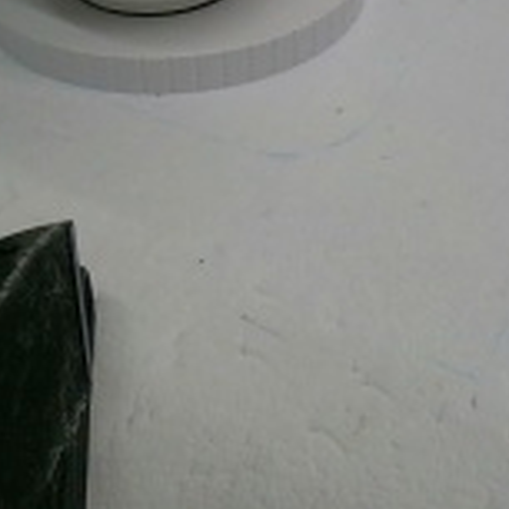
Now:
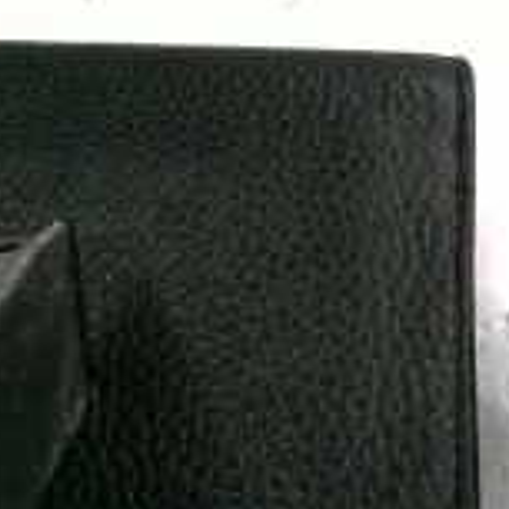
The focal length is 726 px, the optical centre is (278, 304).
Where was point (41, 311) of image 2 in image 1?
on the gripper
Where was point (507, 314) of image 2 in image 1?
[128, 418]
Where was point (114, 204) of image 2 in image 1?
out of view
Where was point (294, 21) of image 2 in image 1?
out of view
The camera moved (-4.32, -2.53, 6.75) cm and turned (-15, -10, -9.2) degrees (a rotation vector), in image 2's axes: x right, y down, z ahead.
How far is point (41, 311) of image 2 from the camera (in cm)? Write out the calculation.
In image 1: it moves with the camera, so can't triangulate
Depth ≈ 7.8 cm
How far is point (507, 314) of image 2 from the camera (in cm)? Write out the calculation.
In image 1: (128, 418)
Lens distortion: small
With the camera's turn undone = (128, 418) rotated by (15, 10, 9.2) degrees = (257, 212)
Shift in x = 257 - 507 = -250 px
Pixels from centre = 257 - 278 = -21 px
Depth = (focal length × move right - pixels from centre × move ahead) / shift = (726 × (-4.32) - (-21) × 6.75) / (-250) = (-3136.32 - (-141.75)) / (-250) = -2994.57 / (-250) = 12.0 cm
